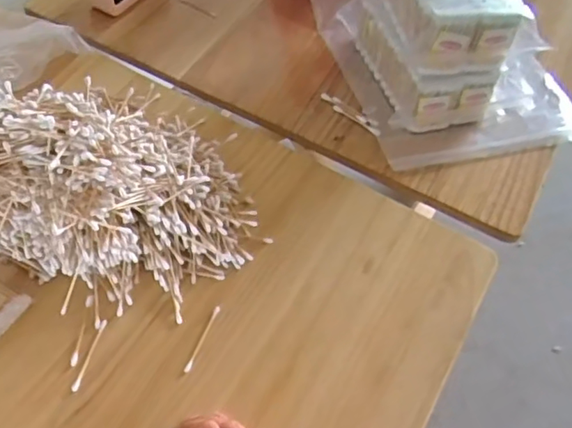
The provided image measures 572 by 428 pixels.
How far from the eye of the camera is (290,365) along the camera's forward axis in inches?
21.48

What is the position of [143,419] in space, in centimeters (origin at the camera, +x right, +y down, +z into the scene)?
(-12.9, 18.7, 50.3)

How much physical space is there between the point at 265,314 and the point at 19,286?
0.25 metres

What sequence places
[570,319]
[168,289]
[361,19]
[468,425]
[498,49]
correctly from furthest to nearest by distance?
[570,319] → [468,425] → [361,19] → [498,49] → [168,289]

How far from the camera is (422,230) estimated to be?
2.070 feet

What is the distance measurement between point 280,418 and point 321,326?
0.10 meters

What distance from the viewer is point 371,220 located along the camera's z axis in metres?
0.64

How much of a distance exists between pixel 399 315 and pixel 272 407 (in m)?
0.17

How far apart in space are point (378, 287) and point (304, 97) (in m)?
0.30

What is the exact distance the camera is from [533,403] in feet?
3.66

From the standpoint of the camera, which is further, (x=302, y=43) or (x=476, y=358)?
(x=476, y=358)

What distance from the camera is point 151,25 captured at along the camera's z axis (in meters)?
0.83

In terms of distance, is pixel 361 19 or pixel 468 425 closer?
pixel 361 19

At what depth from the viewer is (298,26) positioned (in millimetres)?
855

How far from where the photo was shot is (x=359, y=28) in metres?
0.80

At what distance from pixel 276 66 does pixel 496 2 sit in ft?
0.97

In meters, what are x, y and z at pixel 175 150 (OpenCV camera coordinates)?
(-0.126, -0.072, 0.627)

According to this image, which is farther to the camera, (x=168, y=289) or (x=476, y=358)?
(x=476, y=358)

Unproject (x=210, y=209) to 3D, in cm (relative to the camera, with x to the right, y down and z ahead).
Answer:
(-8.1, -0.5, 59.6)

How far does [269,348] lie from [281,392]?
45 mm

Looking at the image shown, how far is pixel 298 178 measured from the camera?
2.213 ft

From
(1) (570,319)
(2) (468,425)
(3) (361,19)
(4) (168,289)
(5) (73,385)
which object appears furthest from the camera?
(1) (570,319)

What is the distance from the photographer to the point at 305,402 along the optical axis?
52.5cm
